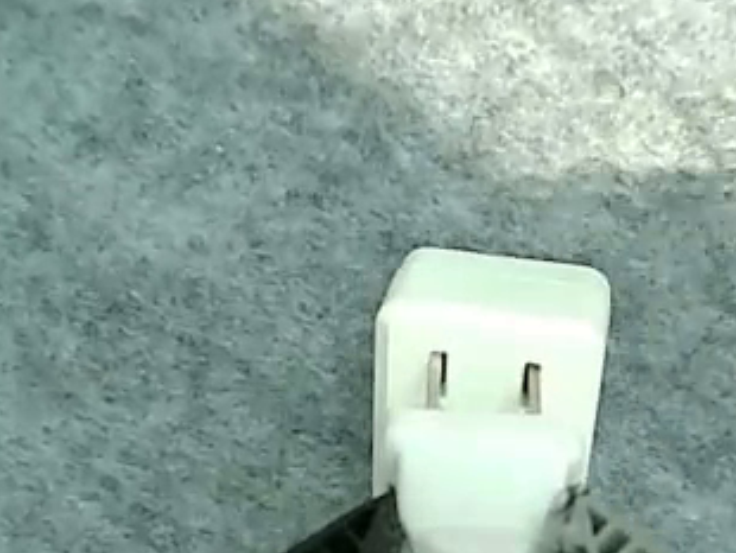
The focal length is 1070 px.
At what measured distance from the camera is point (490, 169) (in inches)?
5.56

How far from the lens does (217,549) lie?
0.605 ft

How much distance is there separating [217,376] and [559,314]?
6.1cm

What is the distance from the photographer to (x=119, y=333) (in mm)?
169

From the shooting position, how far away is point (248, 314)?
16.1 cm

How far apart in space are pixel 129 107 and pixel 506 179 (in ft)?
0.170

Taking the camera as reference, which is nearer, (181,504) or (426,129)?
(426,129)

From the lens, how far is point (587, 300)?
0.132 metres

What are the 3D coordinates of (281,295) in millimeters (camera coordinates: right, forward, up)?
(-13, 158, -3)

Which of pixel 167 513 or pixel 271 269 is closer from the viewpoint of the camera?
pixel 271 269

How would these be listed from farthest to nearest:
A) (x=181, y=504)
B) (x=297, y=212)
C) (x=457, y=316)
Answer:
(x=181, y=504)
(x=297, y=212)
(x=457, y=316)

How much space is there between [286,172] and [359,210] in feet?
0.036

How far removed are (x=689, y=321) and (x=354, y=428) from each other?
54 millimetres

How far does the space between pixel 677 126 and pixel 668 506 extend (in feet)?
0.194

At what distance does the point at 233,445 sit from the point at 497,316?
0.200ft

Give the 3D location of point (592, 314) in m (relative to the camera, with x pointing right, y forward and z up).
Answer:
(0.028, 0.130, -0.005)

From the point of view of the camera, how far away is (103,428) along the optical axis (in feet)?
0.585

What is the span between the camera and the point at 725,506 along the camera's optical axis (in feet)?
0.505

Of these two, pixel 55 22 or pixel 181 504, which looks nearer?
pixel 55 22

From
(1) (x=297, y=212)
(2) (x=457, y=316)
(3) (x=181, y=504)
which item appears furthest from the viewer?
(3) (x=181, y=504)

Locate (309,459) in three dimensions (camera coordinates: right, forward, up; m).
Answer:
(-0.009, 0.170, -0.029)

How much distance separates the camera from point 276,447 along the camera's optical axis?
17.1 cm

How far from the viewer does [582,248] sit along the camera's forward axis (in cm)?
14.3
